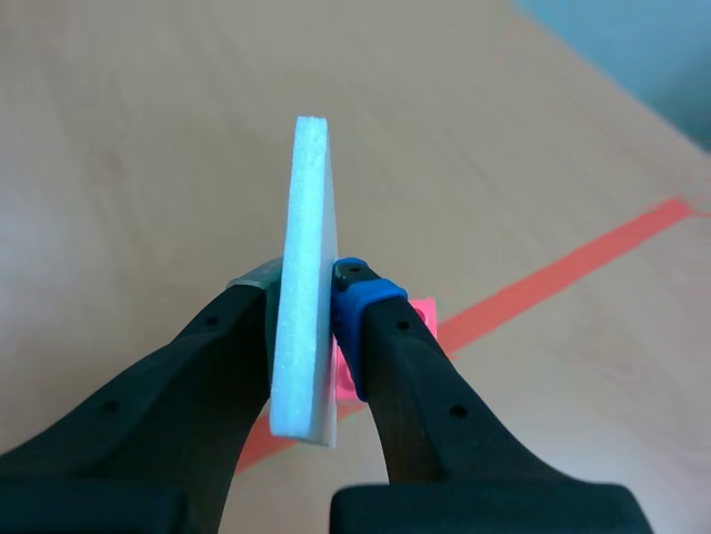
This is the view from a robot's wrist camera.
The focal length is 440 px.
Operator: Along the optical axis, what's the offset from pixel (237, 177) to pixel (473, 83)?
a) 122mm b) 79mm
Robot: a
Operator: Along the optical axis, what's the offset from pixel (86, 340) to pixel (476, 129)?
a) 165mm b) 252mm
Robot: a
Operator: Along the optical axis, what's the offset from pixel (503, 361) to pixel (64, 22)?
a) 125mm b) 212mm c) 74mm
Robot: a
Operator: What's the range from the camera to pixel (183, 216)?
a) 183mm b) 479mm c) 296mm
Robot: c
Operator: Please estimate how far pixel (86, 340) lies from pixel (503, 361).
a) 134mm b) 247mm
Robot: b
